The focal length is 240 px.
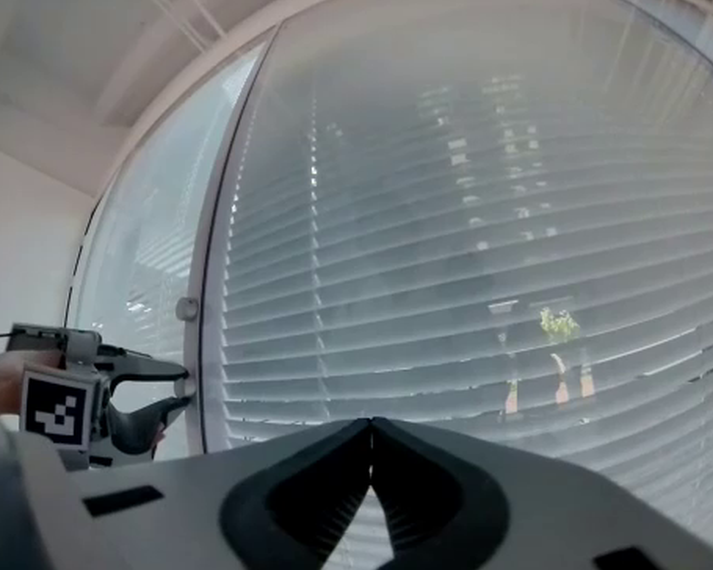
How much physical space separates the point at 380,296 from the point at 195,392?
0.247m

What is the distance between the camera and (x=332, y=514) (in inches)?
2.65

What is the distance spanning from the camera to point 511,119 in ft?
0.702

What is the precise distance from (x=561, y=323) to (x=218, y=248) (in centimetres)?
40.7

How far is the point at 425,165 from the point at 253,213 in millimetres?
235

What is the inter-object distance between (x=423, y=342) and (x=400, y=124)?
26.3 centimetres

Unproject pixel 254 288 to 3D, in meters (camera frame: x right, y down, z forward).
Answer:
(-0.124, 0.004, 0.278)

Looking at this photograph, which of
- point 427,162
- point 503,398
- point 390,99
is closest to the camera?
point 503,398

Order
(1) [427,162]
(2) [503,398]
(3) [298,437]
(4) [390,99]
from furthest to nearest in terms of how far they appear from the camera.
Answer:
1. (4) [390,99]
2. (1) [427,162]
3. (2) [503,398]
4. (3) [298,437]

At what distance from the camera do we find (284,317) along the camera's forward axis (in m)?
0.249

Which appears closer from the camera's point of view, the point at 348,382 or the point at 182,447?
the point at 348,382

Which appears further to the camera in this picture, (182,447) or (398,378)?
(182,447)

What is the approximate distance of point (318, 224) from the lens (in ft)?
0.871

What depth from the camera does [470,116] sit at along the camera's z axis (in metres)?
0.234

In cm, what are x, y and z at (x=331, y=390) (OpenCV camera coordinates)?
(-2.4, 9.8, 20.7)

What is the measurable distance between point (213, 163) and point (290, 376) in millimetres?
389

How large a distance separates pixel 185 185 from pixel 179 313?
409 millimetres

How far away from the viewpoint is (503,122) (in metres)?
0.216

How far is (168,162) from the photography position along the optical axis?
638mm

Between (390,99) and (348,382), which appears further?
(390,99)

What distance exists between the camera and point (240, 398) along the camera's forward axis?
0.799 feet

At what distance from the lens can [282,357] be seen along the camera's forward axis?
0.775 feet

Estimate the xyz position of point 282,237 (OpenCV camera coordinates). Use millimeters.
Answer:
(-90, -59, 283)
